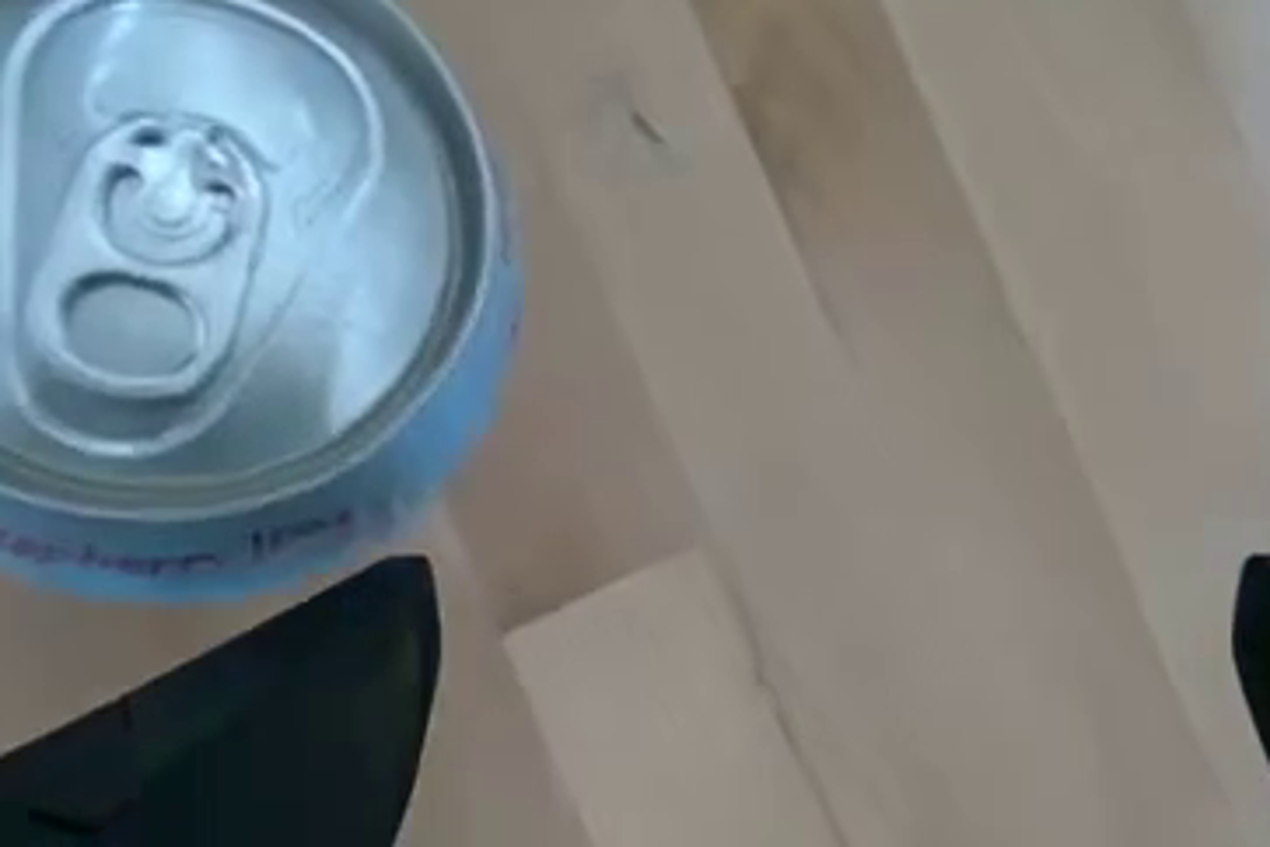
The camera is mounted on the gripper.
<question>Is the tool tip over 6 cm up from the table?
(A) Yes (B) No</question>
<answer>A</answer>
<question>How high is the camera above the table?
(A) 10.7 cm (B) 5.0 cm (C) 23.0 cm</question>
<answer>C</answer>
